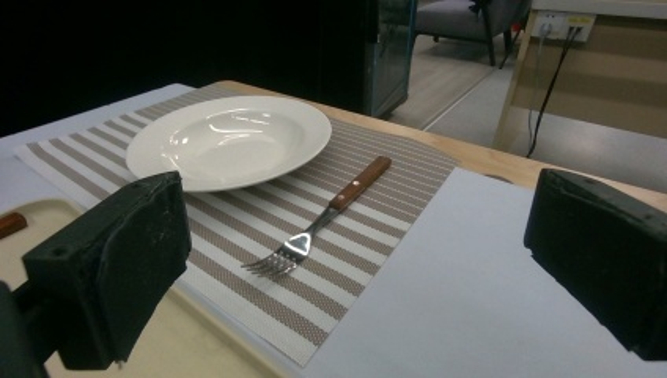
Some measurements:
The depth gap between the plate at (230, 144) and the farther spot at (472, 106) is 1.86 metres.
The camera sees the spot at (469, 312) at a depth of 0.23 metres.
From the lens, the spot at (639, 118) is about 1.16 metres away.
Looking through the camera, the spot at (258, 300) is about 0.24 metres away.
